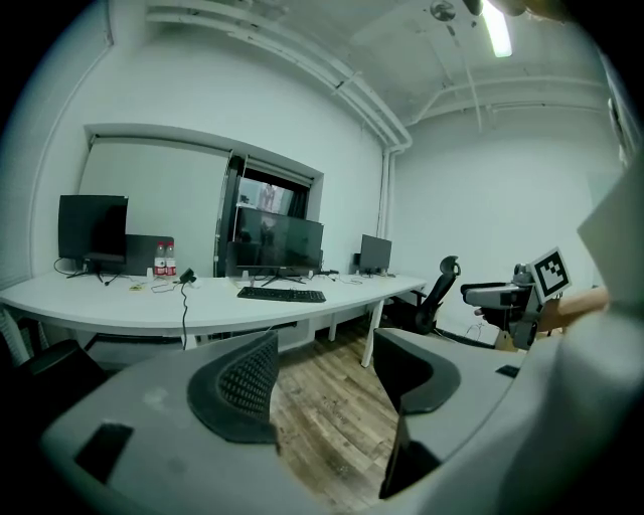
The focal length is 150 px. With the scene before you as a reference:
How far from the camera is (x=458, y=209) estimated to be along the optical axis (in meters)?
1.498

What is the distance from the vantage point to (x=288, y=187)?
145.9cm

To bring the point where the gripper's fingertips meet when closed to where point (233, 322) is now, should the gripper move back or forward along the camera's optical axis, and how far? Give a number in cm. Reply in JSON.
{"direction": "forward", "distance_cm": 35.2}

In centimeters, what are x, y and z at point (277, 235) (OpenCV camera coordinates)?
(-30.4, -13.5, 94.3)

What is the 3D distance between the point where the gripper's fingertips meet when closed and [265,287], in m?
0.849

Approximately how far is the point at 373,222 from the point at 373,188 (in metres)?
0.482

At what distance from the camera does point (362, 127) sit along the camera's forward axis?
65.71 inches

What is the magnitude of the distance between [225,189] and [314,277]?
1.061 m

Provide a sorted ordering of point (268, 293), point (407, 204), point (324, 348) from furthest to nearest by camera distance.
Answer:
point (407, 204)
point (324, 348)
point (268, 293)

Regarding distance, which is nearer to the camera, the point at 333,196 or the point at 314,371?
the point at 314,371

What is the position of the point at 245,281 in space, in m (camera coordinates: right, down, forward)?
(-0.517, 0.158, 0.915)

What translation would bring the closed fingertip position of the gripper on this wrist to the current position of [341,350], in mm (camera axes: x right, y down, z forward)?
(166, 906, 1293)

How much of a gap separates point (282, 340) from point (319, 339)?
441mm

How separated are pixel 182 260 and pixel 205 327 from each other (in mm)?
788

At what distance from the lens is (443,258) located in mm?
1644

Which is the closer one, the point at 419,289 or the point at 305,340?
the point at 305,340

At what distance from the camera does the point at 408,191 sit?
78.58 inches

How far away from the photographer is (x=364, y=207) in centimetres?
185.4

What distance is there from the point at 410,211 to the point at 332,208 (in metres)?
1.266

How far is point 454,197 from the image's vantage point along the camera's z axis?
1.524 meters

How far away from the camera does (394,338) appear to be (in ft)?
0.233

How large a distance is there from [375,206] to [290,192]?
1.194 m

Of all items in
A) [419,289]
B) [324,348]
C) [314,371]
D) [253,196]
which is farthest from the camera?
[419,289]

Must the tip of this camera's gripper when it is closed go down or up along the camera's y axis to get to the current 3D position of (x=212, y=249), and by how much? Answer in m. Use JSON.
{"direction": "up", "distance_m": 0.106}

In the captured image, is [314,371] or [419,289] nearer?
[314,371]

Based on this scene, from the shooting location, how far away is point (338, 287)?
1091 millimetres

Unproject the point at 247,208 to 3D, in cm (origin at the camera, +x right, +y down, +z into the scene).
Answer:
(-44.5, -27.8, 79.6)
